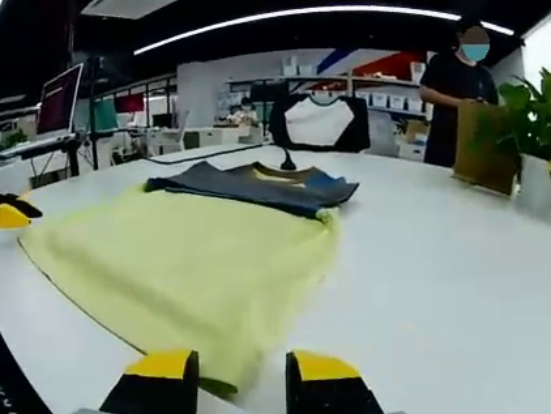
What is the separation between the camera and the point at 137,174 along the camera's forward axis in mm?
598

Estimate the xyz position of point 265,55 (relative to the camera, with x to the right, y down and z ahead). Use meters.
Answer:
(-0.125, -3.233, 5.254)

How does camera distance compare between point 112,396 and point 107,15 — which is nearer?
point 112,396

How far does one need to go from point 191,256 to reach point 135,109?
5443 mm

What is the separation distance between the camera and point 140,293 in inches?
6.46

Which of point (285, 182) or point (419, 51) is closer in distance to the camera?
point (285, 182)

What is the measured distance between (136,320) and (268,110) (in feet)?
13.348

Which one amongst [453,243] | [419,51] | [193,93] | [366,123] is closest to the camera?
[453,243]

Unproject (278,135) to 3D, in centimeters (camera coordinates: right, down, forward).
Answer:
(1.9, -33.2, 124.7)

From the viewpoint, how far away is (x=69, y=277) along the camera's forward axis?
17.4 cm

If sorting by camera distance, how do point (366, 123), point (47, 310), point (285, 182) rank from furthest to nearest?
point (366, 123) → point (285, 182) → point (47, 310)

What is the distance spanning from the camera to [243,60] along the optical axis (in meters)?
5.432

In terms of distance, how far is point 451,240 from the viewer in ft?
0.906

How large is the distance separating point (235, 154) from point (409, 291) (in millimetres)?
791

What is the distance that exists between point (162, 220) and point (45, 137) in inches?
34.34

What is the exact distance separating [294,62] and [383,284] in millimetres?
5666

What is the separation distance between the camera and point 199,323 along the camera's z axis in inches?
5.56

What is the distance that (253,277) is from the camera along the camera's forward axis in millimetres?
197

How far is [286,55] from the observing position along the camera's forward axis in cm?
511.4

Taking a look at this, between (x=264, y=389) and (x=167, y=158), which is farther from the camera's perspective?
(x=167, y=158)

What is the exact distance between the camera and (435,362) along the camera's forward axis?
11.7 cm

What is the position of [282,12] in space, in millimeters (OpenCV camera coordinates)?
(198, -2875, 3338)

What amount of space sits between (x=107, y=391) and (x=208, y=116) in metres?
6.517
